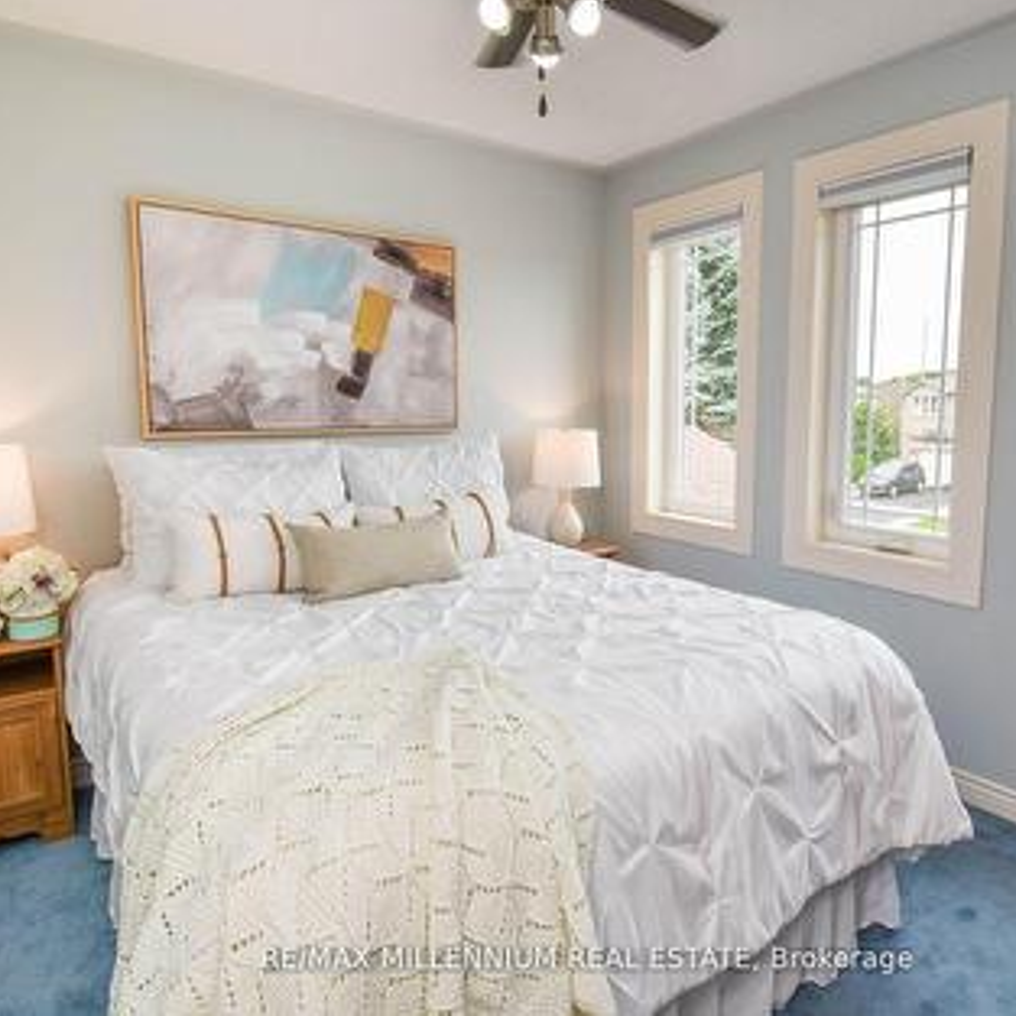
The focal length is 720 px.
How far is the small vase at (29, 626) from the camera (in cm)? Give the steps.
Opposite edges: (6, 631), (61, 625)
Actual size ≈ 16.4 cm
Size in the image = √((61 − 6)² + (631 − 625)²) = 55 px
Distance = focal length × actual size ÷ size in the image = 720 × 16.4 ÷ 55 = 214.7 cm
